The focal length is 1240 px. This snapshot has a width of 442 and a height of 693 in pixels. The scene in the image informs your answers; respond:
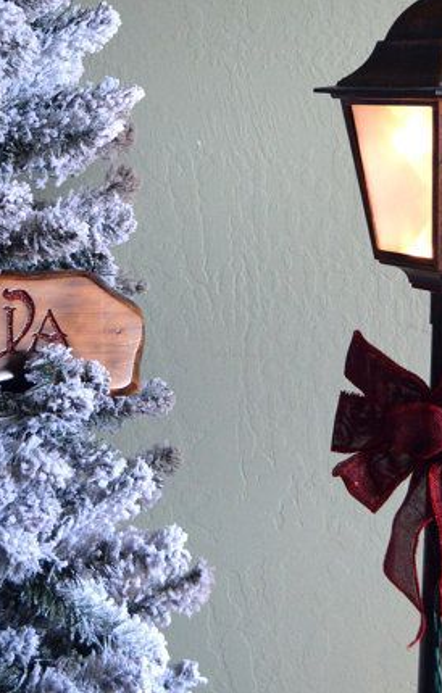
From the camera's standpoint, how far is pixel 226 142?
1504 mm

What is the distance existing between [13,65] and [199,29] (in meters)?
0.40

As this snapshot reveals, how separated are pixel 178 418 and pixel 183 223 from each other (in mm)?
241

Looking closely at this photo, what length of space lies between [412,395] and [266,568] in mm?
415

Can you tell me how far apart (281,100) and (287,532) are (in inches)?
21.1

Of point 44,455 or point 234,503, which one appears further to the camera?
point 234,503

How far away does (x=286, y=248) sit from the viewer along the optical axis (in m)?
1.53

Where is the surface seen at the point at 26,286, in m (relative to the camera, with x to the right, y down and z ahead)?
(-0.19, -0.06, 1.18)

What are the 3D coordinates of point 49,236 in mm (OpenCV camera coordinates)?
(-165, -106, 1179)

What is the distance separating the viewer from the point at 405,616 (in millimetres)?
1595

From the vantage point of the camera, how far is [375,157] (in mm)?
1173

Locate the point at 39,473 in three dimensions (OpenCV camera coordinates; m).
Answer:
(-0.16, 0.11, 1.12)

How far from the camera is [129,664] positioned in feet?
3.69

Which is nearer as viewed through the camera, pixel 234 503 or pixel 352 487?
pixel 352 487

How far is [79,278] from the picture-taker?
47.1 inches

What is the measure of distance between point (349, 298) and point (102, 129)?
47 centimetres

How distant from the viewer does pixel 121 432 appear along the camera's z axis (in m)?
1.53

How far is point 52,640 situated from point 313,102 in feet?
2.35

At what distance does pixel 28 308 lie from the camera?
3.87 ft

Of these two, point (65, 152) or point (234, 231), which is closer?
point (65, 152)

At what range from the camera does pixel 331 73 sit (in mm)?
1508
